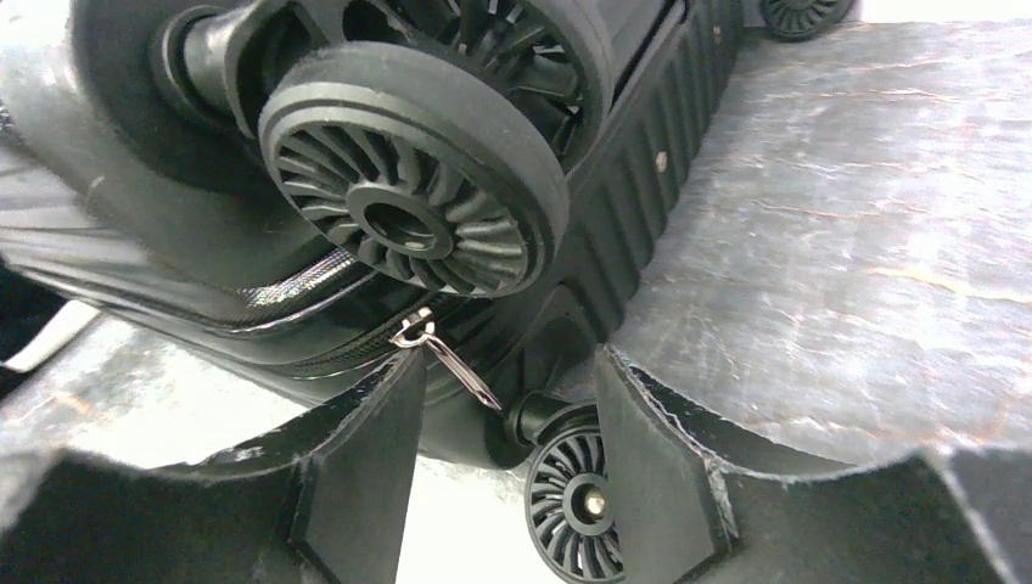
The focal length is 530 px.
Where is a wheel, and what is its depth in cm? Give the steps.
Position in the image: (414, 167)
Opposite edges: (283, 81), (553, 257)
Span in the image = √((553 - 283)² + (257 - 81)²) = 322 px
Physical span ≈ 5.6 cm
Depth = focal length · physical span / span in the image = 530 · 5.6 / 322 = 9.2 cm
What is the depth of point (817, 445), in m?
0.192
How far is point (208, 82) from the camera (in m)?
0.111
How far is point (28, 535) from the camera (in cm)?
3.2
